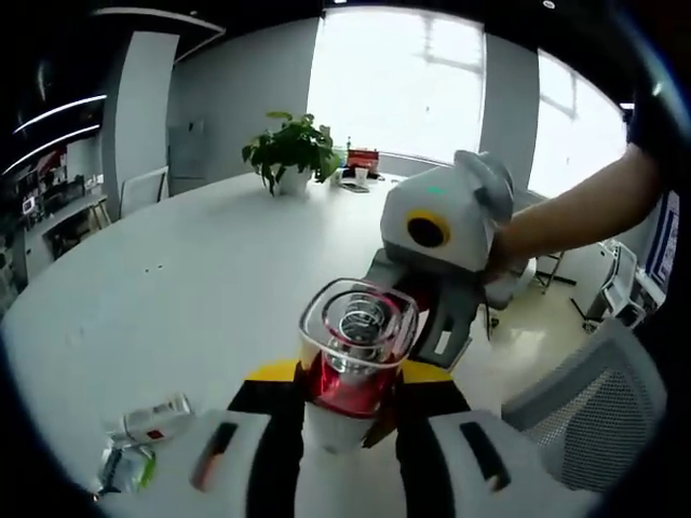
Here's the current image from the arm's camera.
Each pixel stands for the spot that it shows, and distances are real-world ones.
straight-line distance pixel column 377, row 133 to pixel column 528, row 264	184.5 centimetres
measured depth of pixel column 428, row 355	13.3 centimetres
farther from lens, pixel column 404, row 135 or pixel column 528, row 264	pixel column 404, row 135
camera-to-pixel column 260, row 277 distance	36.7 centimetres
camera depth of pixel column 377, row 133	205.3 centimetres
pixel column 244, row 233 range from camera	51.6 centimetres
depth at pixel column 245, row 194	84.8 centimetres
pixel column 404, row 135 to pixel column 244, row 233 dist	205.1 centimetres
